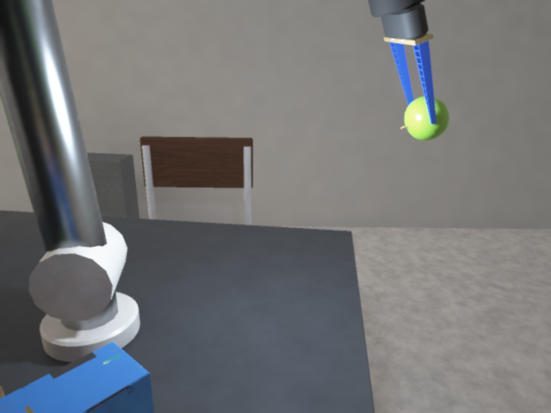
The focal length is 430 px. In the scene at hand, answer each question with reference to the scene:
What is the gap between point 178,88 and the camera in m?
2.63

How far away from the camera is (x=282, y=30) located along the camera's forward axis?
251.6 centimetres

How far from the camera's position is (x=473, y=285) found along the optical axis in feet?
7.43

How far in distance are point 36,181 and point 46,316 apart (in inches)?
9.17

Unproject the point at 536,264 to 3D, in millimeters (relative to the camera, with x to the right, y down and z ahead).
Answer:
(1526, 339, 2491)

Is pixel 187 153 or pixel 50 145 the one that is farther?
pixel 187 153

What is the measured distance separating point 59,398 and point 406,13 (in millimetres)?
535

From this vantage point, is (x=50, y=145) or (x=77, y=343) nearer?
(x=50, y=145)

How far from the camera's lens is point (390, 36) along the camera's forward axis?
1.927 ft

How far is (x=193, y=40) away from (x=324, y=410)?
2416mm

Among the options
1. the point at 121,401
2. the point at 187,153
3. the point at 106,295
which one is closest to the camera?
the point at 121,401

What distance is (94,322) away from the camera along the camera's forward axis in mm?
621

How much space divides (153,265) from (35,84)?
46.1cm

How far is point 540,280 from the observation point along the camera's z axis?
2.32 m

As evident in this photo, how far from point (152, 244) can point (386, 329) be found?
129.9 centimetres

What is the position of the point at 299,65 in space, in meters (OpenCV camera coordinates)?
(0.144, -0.854, 2.587)

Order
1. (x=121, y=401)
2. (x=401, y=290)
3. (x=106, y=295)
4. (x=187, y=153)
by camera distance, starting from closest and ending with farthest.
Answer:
1. (x=121, y=401)
2. (x=106, y=295)
3. (x=187, y=153)
4. (x=401, y=290)

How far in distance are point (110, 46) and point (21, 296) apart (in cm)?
216.4

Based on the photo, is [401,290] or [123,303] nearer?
[123,303]

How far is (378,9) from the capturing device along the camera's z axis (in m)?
0.54

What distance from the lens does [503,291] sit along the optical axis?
2.21m

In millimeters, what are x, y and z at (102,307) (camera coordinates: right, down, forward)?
(-241, 140, 592)

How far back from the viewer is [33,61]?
0.49 meters
